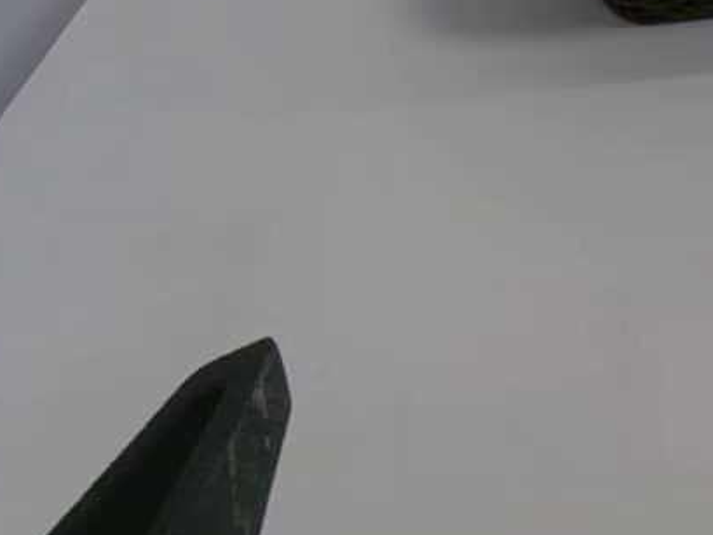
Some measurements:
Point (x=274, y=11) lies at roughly 0.552 m from the camera.
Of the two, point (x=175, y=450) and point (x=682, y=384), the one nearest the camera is point (x=175, y=450).
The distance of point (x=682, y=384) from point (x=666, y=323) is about 0.026 m.
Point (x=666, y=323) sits 0.300 m from the camera.
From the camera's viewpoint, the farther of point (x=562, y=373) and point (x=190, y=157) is point (x=190, y=157).
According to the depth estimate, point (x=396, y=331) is 0.326 m from the camera.
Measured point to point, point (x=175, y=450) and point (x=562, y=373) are 0.201 m apart.
